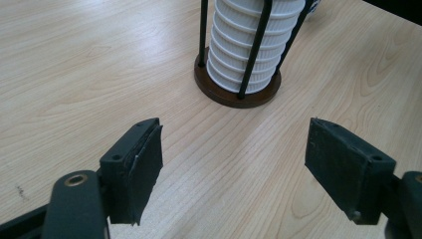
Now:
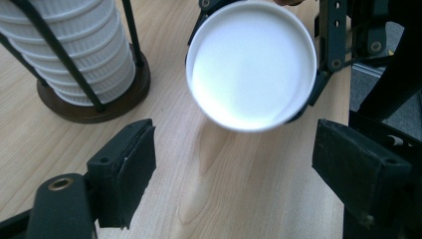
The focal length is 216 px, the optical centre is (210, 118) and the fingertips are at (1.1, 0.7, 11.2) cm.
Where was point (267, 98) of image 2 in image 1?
out of view
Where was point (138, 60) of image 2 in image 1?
[276, 68]
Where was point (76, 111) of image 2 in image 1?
[221, 91]
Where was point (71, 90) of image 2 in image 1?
[229, 73]
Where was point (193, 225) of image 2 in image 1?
[304, 221]
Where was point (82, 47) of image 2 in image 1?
[271, 42]
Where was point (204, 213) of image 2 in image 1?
[315, 215]
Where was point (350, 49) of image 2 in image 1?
out of view
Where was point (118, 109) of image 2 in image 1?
[252, 101]
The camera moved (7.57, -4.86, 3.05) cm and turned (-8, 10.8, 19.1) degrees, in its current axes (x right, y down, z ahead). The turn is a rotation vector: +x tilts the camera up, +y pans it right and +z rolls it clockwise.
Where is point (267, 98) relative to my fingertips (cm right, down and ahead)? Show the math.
In image 1: out of view, so can't triangulate
Depth ≈ 12.7 cm
Right of the camera = (x - centre x) × depth / focal length = (267 - 210) × 12.7 / 216 = 3.4 cm
Down from the camera = (y - centre y) × depth / focal length = (98 - 118) × 12.7 / 216 = -1.2 cm
Offset = (right, down, depth) - fingertips = (3.4, -1.2, 12.7) - (1.1, 0.7, 11.2) = (2.3, -1.9, 1.5) cm
Would closing now pinch that exact spot? no
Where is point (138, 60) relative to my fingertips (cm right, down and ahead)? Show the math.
In image 1: (276, 68)
Lens distortion: small
Corrected for the turn = (276, 68) rotated by (8, -10.8, -19.1) degrees = (211, 25)
Disparity in x = 211 - 138 = 73 px
Pixels from centre = 211 - 210 = 1 px
Depth = (focal length × move right - pixels from centre × move ahead) / disparity = (216 × 7.57 - 1 × 3.05) / 73 = (1635.12 - 3.05) / 73 = 1632.07 / 73 = 22.4 cm
Right of the camera = (x - centre x) × depth / focal length = (138 - 210) × 22.4 / 216 = -7.5 cm
Down from the camera = (y - centre y) × depth / focal length = (60 - 118) × 22.4 / 216 = -6.0 cm
Offset = (right, down, depth) - fingertips = (-7.5, -6.0, 22.4) - (1.1, 0.7, 11.2) = (-8.6, -6.7, 11.2) cm
Would closing now pinch that exact spot? no
